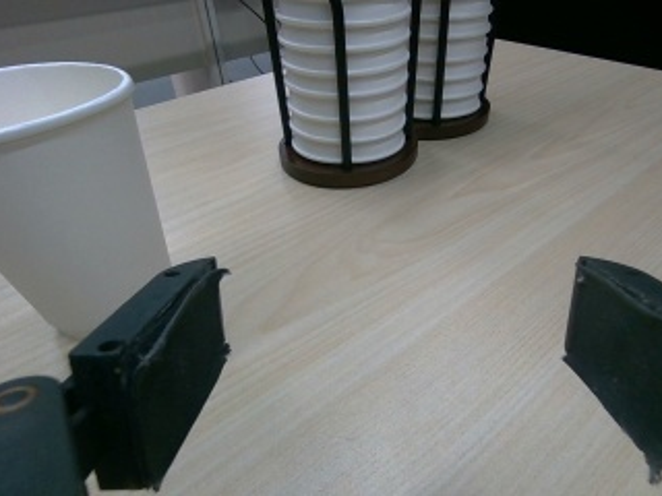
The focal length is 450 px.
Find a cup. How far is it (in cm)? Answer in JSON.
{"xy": [36, 176], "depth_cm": 15.1}
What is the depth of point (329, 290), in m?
0.23
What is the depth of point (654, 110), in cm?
39.9
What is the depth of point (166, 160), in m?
0.36
